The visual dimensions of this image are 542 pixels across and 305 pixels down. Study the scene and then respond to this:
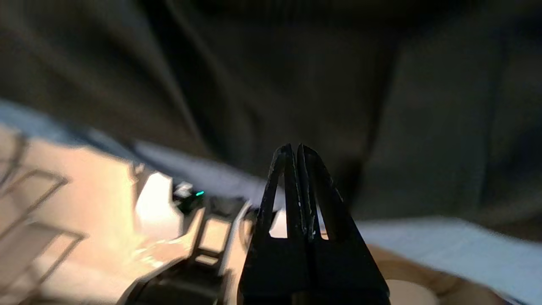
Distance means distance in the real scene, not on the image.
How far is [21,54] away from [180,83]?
12.8 cm

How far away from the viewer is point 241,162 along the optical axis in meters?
0.239

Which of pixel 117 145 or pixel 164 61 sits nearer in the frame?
pixel 164 61

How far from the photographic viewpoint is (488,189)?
0.643 ft

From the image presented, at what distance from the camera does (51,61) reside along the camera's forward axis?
0.208 meters

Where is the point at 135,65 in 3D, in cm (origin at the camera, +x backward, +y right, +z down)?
(-20.2, -10.1, -6.7)

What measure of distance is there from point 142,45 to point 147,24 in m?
0.017

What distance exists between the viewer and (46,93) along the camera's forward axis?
232 mm

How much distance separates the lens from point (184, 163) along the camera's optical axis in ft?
0.977

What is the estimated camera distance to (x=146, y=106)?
8.72 inches

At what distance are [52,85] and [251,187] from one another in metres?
0.198

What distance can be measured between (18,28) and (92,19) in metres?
0.057

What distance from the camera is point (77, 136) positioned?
0.276 m

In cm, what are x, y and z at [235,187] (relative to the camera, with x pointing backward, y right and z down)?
(-30.4, -4.0, 3.6)

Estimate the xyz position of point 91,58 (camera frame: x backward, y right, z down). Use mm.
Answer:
(-201, -134, -72)

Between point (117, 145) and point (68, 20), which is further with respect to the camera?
point (117, 145)

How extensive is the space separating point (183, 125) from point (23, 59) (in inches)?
5.27

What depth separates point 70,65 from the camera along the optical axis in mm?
206

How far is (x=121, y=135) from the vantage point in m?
0.253

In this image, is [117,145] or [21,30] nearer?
[21,30]

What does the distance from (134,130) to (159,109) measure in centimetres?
4.2
